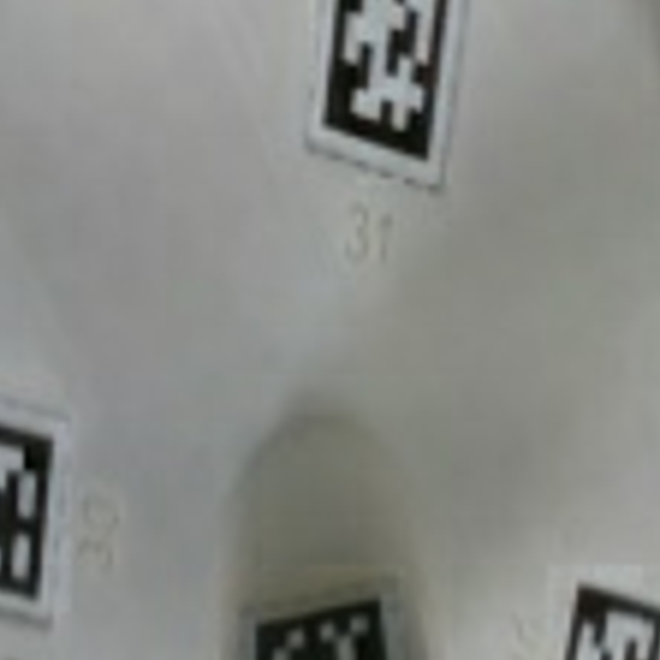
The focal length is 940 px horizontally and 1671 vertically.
<question>Identify the one closer to the camera: the spot at 508,478 or the spot at 335,609.</question>
<answer>the spot at 335,609</answer>
<question>what is distance of the spot at 514,341 to the camera
Give it in millimeters.</question>
<answer>181 mm</answer>
<question>Report the depth value at the spot at 288,74. Give it in millimeters.</question>
<answer>166 mm</answer>
<question>Does the gap between the lens and the spot at 228,330 exceed 400 mm?</question>
<answer>no</answer>
<question>Compute the depth of the spot at 56,50 in camera coordinates. Give it in millimeters.</question>
<answer>161 mm</answer>
